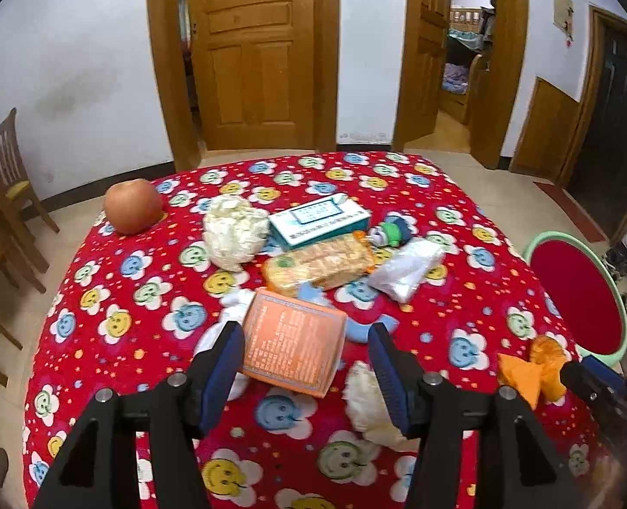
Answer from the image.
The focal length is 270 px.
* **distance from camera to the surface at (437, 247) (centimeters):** 22.0
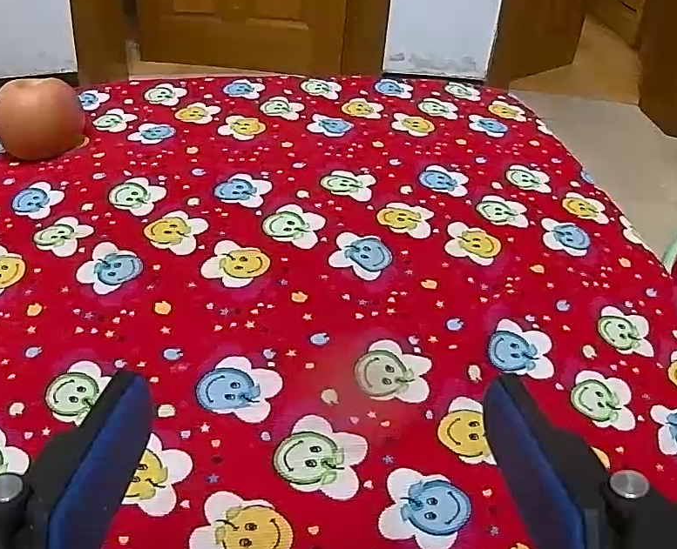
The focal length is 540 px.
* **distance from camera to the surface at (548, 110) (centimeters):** 183.4
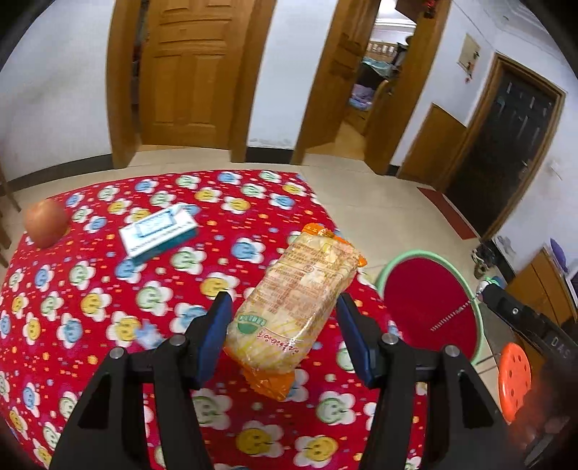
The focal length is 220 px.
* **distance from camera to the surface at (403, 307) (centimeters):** 44.7
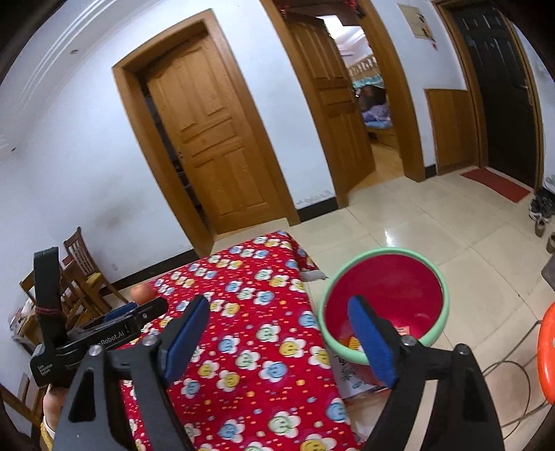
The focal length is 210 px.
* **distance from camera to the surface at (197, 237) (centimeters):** 184.1
